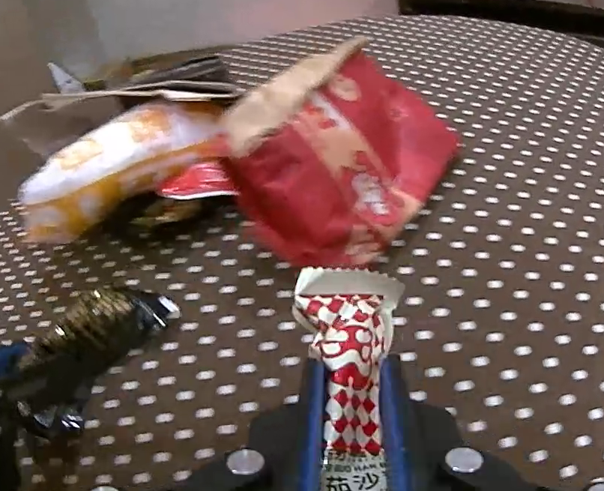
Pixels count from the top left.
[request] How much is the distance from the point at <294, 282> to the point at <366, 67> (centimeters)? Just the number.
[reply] 11.0
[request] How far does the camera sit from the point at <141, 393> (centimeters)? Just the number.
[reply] 17.2
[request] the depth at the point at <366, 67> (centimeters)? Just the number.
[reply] 21.4
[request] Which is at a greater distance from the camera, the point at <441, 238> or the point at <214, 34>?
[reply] point at <214, 34>
